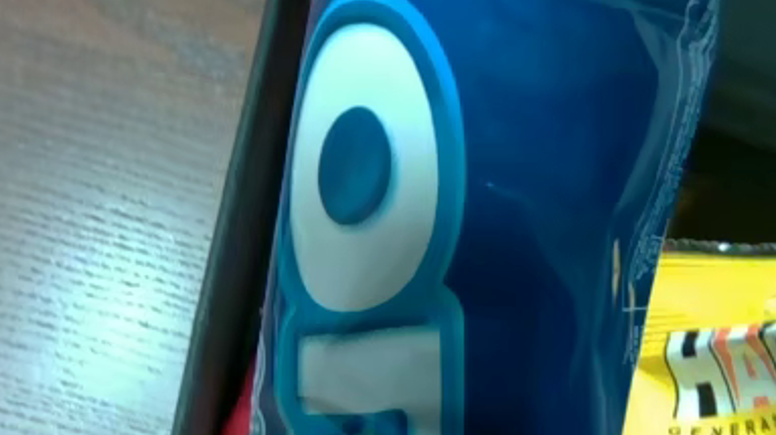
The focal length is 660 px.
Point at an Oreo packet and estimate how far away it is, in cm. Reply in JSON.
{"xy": [513, 23], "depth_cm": 6.1}
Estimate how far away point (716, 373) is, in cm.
16.2
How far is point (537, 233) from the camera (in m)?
0.06
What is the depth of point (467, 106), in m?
0.06
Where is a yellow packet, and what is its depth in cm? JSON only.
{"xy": [752, 397], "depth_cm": 16.5}
